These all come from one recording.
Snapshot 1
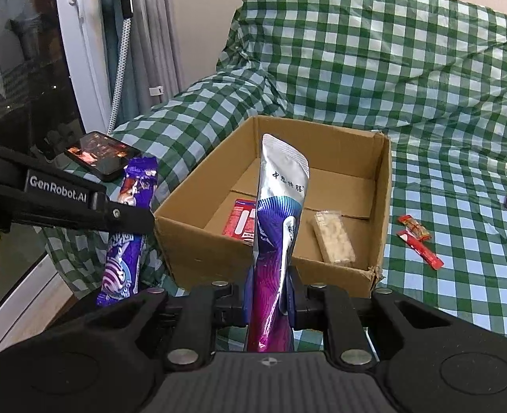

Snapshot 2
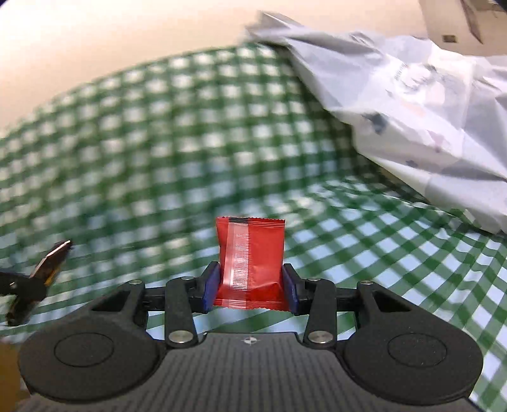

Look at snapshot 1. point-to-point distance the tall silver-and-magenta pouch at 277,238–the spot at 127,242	11.6 cm.
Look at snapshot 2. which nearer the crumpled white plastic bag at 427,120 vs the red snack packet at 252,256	The red snack packet.
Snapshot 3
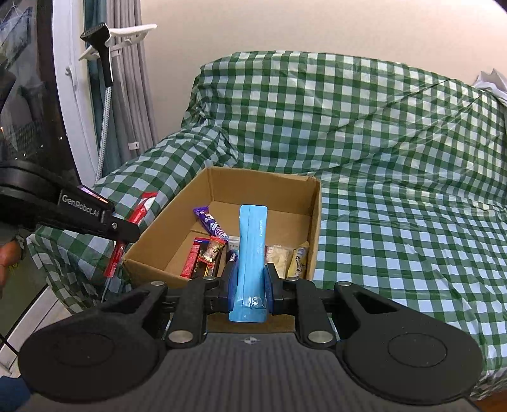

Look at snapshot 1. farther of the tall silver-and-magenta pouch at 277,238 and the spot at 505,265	The spot at 505,265.
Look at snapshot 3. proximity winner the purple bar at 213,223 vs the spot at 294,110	The purple bar at 213,223.
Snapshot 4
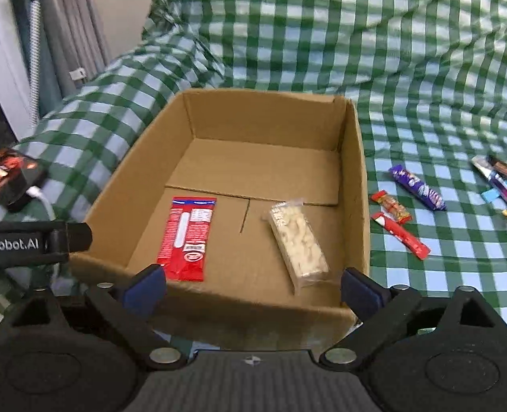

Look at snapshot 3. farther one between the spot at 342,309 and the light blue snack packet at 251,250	The light blue snack packet at 251,250.
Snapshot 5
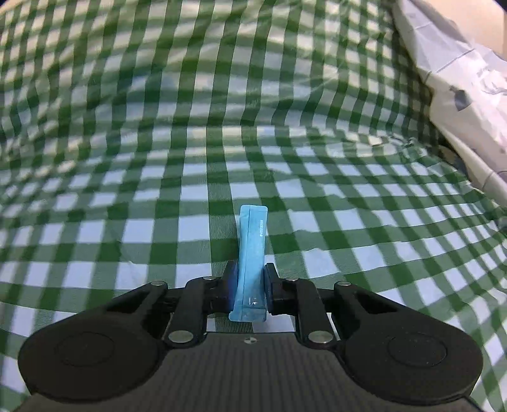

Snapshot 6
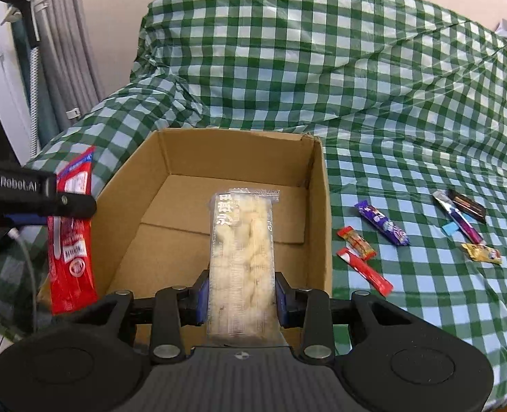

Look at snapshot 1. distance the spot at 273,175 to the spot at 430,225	46.6 cm.
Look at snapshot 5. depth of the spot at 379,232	25.1 cm.
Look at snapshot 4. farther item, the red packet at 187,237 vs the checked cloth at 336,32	The checked cloth.
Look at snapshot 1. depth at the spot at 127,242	19.4 cm.
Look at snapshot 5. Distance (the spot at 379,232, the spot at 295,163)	16.6 cm.
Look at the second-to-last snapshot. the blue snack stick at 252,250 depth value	14.7 cm.
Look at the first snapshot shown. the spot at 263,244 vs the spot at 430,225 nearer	The spot at 263,244.
